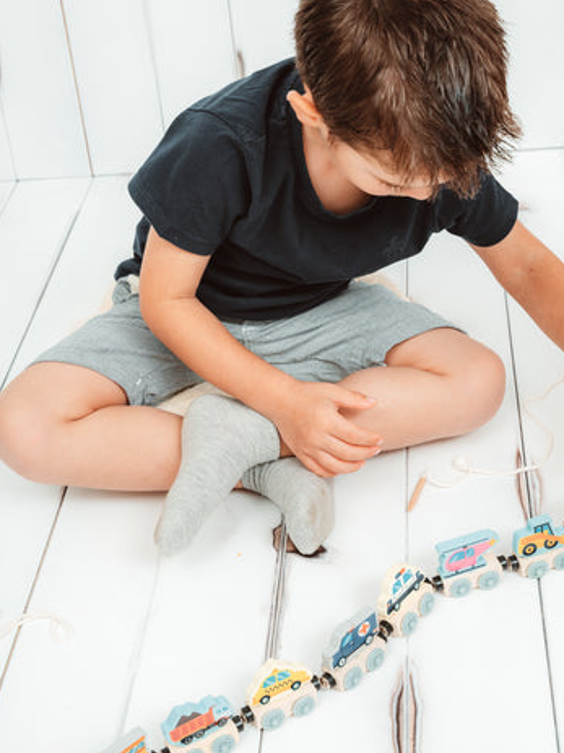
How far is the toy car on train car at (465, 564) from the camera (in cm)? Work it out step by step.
Endpoints: (465, 535), (465, 596)
Physical size ≈ 4.6 cm
Apparent size = 596 − 535 = 61 px
Focal length ≈ 1160 px
Distance from the camera = focal length × physical size ÷ apparent size = 1160 × 4.6 ÷ 61 = 87.5 cm
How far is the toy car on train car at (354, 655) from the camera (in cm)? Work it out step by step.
Endpoints: (323, 673), (380, 627)
Physical size ≈ 5.1 cm
Apparent size = √((380 − 323)² + (673 − 627)²) = 73 px
Distance from the camera = focal length × physical size ÷ apparent size = 1160 × 5.1 ÷ 73 = 81.0 cm
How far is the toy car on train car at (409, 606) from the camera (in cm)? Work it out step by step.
Endpoints: (425, 575), (382, 626)
Physical size ≈ 4.9 cm
Apparent size = √((425 − 382)² + (626 − 575)²) = 67 px
Distance from the camera = focal length × physical size ÷ apparent size = 1160 × 4.9 ÷ 67 = 84.8 cm
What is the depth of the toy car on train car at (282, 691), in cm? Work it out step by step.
Endpoints: (272, 660), (272, 730)
Physical size ≈ 4.8 cm
Apparent size = 730 − 660 = 70 px
Distance from the camera = focal length × physical size ÷ apparent size = 1160 × 4.8 ÷ 70 = 79.5 cm
